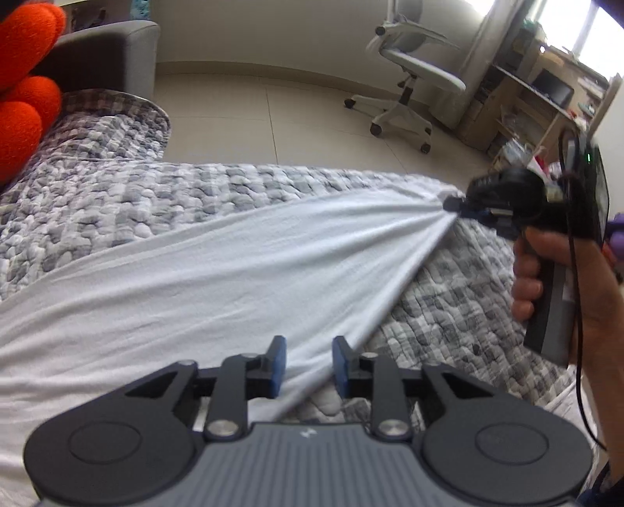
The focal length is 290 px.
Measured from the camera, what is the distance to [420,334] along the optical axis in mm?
213

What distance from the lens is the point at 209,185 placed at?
0.850 ft

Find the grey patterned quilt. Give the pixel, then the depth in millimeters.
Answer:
(117,203), 207 millimeters

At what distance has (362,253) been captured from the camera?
0.25 m

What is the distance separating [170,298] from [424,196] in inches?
12.03

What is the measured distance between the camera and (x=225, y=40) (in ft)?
4.36

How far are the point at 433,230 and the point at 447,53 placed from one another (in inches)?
84.64

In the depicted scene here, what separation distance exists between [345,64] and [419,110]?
0.70 meters

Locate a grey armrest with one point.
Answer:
(105, 55)

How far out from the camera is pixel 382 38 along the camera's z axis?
1.04 metres

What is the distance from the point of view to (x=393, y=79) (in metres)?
1.71

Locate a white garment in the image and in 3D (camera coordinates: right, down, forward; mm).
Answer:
(234, 281), at (-51, 5, 200)

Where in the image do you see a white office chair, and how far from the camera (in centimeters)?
[410,78], 125.9 centimeters

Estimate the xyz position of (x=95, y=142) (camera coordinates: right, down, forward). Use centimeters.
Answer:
(-28.5, -17.9, 28.5)

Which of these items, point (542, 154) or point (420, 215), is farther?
point (542, 154)

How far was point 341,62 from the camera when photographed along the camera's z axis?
1.58m

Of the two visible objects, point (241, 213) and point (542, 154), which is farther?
point (542, 154)

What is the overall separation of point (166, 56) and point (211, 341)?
2007 millimetres

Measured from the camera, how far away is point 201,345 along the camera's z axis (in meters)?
0.17

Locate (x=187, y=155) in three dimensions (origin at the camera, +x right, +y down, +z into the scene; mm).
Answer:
(-436, -436, 936)
